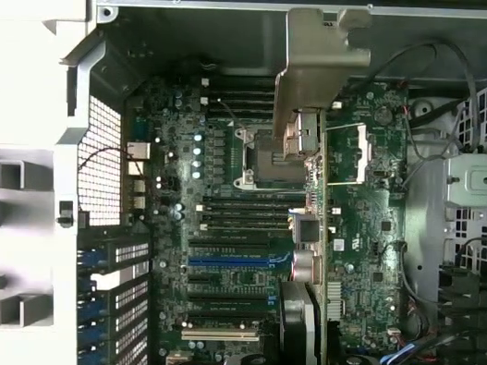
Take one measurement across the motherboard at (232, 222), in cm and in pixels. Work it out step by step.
True size ≈ 29.4 cm
Endpoints: (141, 222), (401, 222)
Size in pixels = 401 - 141 = 260 px
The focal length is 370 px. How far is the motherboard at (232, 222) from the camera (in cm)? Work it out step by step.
Depth = focal length × true size / size in pixels = 370 × 29.4 / 260 = 41.8 cm
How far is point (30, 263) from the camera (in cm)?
42.3
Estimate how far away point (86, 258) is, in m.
0.28
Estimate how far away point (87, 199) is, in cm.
30.4
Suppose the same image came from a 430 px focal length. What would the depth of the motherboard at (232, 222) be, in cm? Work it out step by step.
Depth = focal length × true size / size in pixels = 430 × 29.4 / 260 = 48.6 cm
